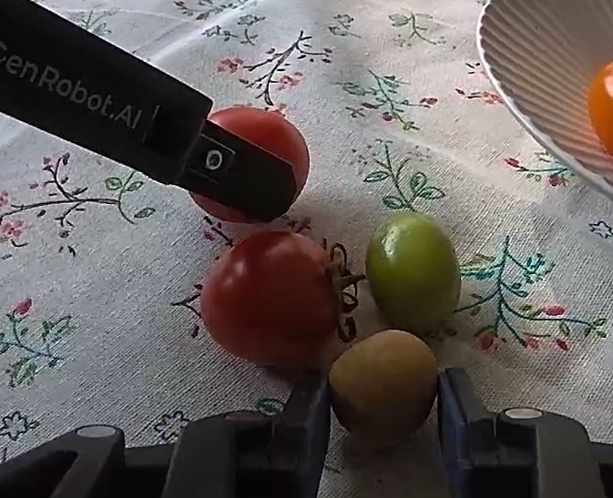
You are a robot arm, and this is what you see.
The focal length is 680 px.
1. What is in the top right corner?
It is a white ridged dish with something orange in it.
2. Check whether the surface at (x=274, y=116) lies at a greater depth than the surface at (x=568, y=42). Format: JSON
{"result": false}
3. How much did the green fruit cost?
I can't tell its price from the photo.
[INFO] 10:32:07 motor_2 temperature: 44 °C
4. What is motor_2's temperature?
The log gives motor_2's temperature as 44 °C.
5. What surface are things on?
A white cloth with a floral pattern
